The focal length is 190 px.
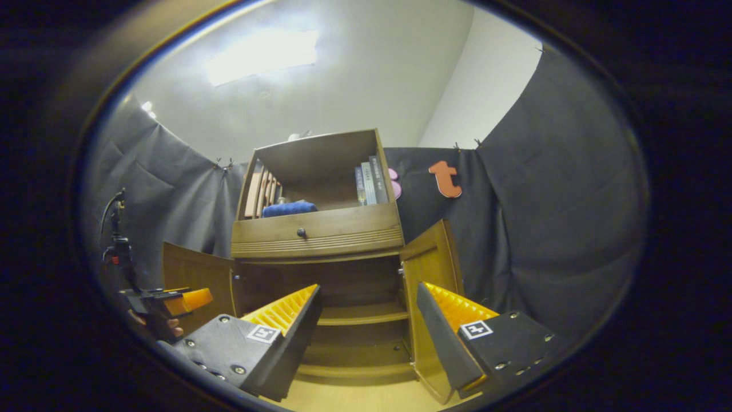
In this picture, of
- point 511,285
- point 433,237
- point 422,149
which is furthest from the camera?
point 422,149

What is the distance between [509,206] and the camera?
84.9 cm

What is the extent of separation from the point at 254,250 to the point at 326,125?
2.081m

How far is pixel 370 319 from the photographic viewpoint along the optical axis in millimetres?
463

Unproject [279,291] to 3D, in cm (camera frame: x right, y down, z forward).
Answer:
(-39.9, 42.2, 69.7)

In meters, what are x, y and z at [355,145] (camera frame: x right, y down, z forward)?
(-0.052, -0.348, 0.810)

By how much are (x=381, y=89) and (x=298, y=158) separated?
169.2 cm

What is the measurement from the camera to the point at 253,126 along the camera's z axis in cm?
170.1

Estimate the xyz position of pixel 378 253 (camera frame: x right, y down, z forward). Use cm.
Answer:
(3.2, 13.4, 48.4)

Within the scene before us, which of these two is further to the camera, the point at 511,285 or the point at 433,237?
the point at 511,285

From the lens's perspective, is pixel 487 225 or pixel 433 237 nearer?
pixel 433 237

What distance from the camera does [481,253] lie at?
2.702 feet

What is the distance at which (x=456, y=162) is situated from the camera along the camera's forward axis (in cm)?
110.8

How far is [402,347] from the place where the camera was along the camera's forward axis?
60.7cm

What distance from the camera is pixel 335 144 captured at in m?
0.793

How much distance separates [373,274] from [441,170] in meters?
0.809

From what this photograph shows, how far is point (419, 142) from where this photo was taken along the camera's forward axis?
2533mm

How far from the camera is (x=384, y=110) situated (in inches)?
78.78

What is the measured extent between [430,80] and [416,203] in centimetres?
198.7

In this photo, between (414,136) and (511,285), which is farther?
(414,136)

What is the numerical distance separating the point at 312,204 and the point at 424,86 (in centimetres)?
225.8

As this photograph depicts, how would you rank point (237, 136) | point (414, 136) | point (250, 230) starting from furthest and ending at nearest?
1. point (414, 136)
2. point (237, 136)
3. point (250, 230)

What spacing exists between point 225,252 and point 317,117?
1943 mm
